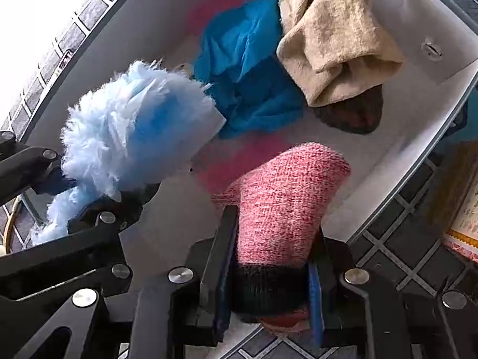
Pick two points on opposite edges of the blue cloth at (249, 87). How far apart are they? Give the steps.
Actual size ≈ 8.7 cm
Edges: (229, 10), (261, 130)
Size in the image = sqrt((261 - 229)^2 + (130 - 10)^2) = 124 px
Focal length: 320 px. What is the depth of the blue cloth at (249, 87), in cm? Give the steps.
Distance from the camera = focal length * actual size / size in the image = 320 * 8.7 / 124 = 22.5 cm
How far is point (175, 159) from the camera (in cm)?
13.0
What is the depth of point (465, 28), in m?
0.16
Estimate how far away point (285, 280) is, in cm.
8.5
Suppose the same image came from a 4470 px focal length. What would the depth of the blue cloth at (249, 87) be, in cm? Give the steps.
Distance from the camera = focal length * actual size / size in the image = 4470 * 8.7 / 124 = 313.6 cm
